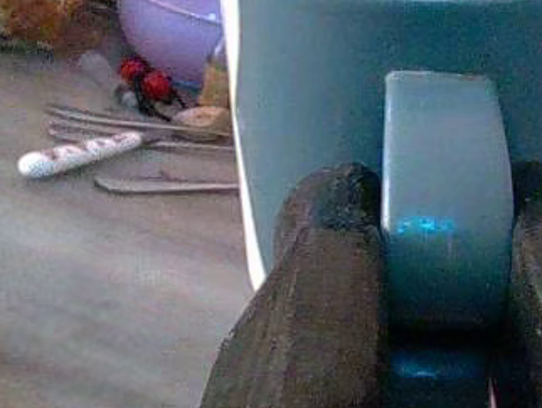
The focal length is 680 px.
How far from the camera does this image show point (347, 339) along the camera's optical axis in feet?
0.203

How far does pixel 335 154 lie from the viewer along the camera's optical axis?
104mm

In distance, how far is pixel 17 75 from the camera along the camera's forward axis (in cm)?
45.8

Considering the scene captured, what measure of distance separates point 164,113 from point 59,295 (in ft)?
0.666

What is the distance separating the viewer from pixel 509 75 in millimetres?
90

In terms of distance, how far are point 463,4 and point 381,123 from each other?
2.1cm

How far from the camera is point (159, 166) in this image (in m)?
0.388

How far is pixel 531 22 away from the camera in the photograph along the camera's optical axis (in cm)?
8.7

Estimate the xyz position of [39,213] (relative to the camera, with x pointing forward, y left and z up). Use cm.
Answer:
(31.7, 9.9, -0.3)

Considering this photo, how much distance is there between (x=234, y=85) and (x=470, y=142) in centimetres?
5.8

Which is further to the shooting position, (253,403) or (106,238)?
(106,238)

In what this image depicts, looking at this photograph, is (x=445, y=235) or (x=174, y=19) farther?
(x=174, y=19)

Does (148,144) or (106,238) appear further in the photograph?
(148,144)

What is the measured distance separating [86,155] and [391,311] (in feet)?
1.027

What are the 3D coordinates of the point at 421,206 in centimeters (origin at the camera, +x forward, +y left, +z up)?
(7.3, -1.6, 0.0)

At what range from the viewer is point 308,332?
0.205 feet

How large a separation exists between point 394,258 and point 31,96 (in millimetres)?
397

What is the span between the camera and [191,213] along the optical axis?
352 millimetres

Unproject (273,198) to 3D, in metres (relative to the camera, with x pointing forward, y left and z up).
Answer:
(0.121, -0.001, 0.001)

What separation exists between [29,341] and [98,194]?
0.365 feet

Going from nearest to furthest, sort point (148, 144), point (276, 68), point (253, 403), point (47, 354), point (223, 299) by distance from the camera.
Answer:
1. point (253, 403)
2. point (276, 68)
3. point (47, 354)
4. point (223, 299)
5. point (148, 144)

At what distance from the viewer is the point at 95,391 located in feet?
0.754

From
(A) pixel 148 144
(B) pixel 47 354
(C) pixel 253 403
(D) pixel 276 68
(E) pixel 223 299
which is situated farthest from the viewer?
(A) pixel 148 144
